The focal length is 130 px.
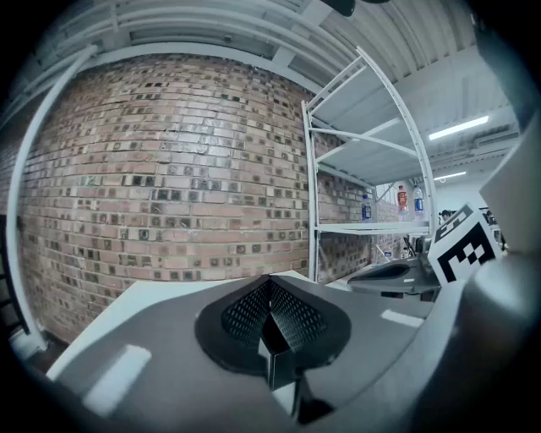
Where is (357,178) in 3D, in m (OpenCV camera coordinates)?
(0.812, -0.350, 1.049)

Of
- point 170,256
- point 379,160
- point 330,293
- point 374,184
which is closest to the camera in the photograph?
point 330,293

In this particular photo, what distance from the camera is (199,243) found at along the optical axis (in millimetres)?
526

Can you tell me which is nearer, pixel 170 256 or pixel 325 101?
pixel 170 256

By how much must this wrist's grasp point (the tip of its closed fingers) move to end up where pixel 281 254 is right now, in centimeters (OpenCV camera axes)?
(4.8, 17.3, 59.0)

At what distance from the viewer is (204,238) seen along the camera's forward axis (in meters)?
0.539

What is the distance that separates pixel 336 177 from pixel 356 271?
2.979ft

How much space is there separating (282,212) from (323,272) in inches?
21.06

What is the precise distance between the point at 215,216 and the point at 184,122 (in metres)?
0.542

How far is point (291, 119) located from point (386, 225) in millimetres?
932

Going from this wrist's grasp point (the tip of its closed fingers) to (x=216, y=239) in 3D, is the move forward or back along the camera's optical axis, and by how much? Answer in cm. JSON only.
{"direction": "forward", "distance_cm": 45.2}

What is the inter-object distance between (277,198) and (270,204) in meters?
0.057

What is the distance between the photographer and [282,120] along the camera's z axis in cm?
79.7

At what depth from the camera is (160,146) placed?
0.462 meters

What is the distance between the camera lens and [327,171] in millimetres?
854

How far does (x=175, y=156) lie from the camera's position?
0.497 metres

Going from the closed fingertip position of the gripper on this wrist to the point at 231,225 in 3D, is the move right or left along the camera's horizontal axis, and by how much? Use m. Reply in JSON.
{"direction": "left", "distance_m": 0.200}

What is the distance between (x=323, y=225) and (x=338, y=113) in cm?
93.3

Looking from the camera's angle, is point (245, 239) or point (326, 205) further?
point (326, 205)

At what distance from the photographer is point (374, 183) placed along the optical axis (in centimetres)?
114.3

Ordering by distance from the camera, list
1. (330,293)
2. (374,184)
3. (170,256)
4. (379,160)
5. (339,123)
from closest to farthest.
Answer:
(330,293)
(170,256)
(379,160)
(339,123)
(374,184)

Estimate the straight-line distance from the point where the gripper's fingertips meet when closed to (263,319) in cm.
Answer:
4.3

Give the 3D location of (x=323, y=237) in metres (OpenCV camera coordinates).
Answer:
(0.364, 0.156, 0.846)

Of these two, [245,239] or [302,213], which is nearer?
[245,239]

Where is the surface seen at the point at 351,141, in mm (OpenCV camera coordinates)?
(425, -390, 558)

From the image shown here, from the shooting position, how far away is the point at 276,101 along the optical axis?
79.7 centimetres

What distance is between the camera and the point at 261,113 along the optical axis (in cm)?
72.5
